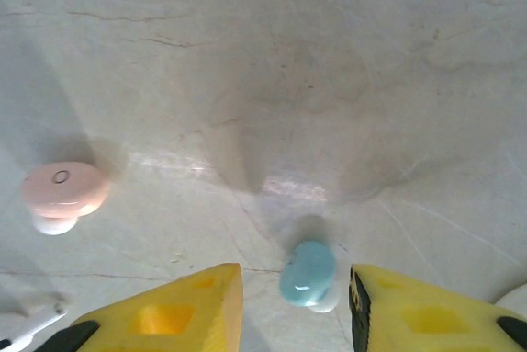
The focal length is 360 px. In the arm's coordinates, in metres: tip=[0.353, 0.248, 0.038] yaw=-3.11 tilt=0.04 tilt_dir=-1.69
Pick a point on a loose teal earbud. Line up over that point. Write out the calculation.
Loose teal earbud: pixel (308, 272)
Going straight down, the gripper lands at: (294, 224)
Gap right in the picture ≈ 0.004 m
Gap up in the picture ≈ -0.011 m
Picture right, in the arm's axes = (cos(yaw), sin(yaw)) = (cos(-3.11), sin(-3.11)) = (-1.000, -0.032)
Picture up, in the arm's axes = (-sin(yaw), cos(yaw)) = (0.032, -1.000)
Move = gap right × picture right + gap up × picture up = 0.004 × (-1.000, -0.032) + (-0.011) × (0.032, -1.000) = (-0.004, 0.011) m
New position = tip + move = (0.353, 0.248) + (-0.004, 0.011) = (0.349, 0.259) m
Length of the move = √((-0.004)² + 0.011²) = 0.012 m
Lined up before the move (within 0.02 m)? 0.012 < 0.02, so yes
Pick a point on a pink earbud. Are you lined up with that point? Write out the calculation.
Pink earbud: pixel (62, 191)
Going straight down, the gripper lands at: (294, 224)
Gap right in the picture ≈ -0.063 m
Gap up in the picture ≈ 0.019 m
Picture right, in the arm's axes = (cos(yaw), sin(yaw)) = (cos(-3.11), sin(-3.11)) = (-1.000, -0.032)
Picture up, in the arm's axes = (-sin(yaw), cos(yaw)) = (0.032, -1.000)
Move = gap right × picture right + gap up × picture up = -0.063 × (-1.000, -0.032) + 0.019 × (0.032, -1.000) = (0.064, -0.017) m
New position = tip + move = (0.353, 0.248) + (0.064, -0.017) = (0.417, 0.231) m
Length of the move = √(0.064² + (-0.017)²) = 0.066 m
Lined up (within 0.02 m)? 0.066 ≥ 0.02, so no
